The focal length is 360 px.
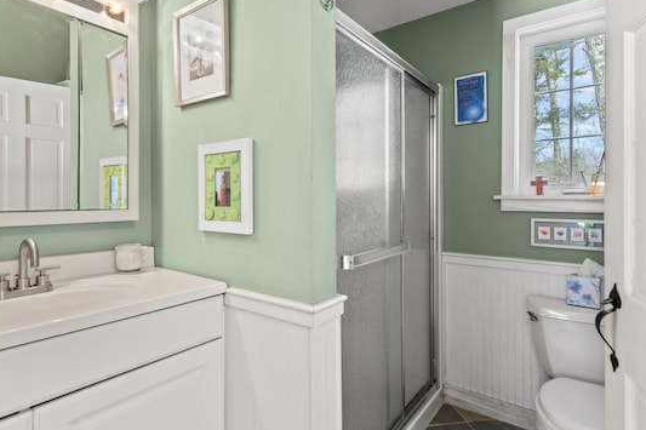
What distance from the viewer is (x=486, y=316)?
2.17 metres

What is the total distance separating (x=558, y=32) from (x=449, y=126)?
747mm

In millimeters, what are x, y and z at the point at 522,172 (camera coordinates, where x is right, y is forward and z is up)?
(1175, 2104, 251)

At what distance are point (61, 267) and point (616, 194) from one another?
1776 millimetres

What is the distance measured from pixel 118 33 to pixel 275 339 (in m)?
1.37

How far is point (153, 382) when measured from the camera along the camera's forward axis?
42.6 inches

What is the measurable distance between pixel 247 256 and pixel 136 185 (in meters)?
0.66

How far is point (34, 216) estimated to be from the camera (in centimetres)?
126

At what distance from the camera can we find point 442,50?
2.27m

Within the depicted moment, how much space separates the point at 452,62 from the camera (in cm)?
224

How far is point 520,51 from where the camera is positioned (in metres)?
2.08

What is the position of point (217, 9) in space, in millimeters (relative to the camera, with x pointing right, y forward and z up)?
(-375, 1251, 734)

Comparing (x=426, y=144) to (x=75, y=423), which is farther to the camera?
(x=426, y=144)

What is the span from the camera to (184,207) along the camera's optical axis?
4.76ft

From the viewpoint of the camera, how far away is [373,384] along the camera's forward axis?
1.65 meters

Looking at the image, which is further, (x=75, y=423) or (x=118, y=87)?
(x=118, y=87)

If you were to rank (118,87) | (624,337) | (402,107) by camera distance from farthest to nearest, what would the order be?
(402,107), (118,87), (624,337)

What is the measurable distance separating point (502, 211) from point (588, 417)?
3.49 feet

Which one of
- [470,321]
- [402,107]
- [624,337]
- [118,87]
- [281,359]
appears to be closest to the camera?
[624,337]

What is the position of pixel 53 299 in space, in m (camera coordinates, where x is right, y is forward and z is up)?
(-0.83, 1.12, -0.26)

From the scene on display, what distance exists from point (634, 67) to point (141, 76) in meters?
1.70

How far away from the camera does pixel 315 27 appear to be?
41.6 inches

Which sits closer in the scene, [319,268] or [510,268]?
[319,268]
